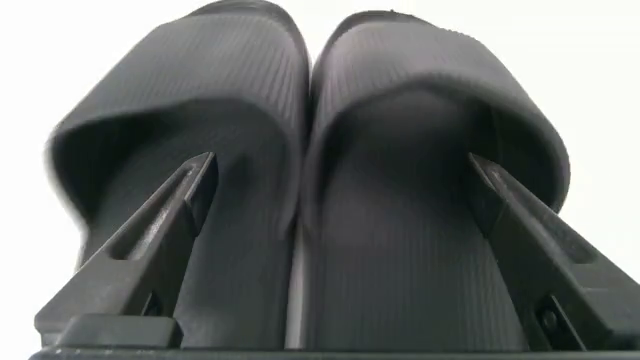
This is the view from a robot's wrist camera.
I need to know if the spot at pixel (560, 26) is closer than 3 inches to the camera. No
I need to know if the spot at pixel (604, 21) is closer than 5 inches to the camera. No
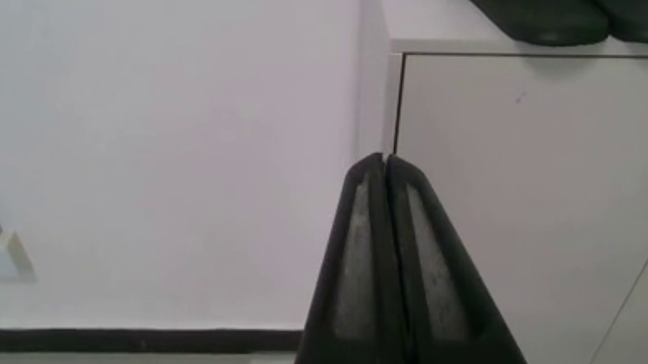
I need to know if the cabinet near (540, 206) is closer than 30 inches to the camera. Yes
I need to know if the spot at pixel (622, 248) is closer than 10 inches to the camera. No
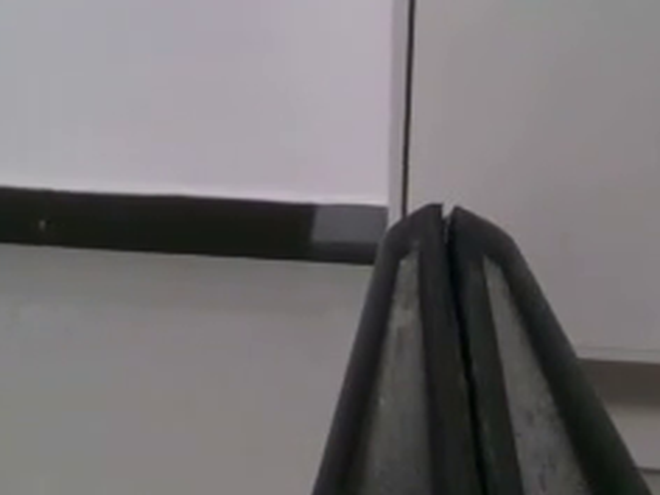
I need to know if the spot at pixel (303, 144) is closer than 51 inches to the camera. Yes
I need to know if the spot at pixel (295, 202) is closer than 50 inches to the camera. Yes
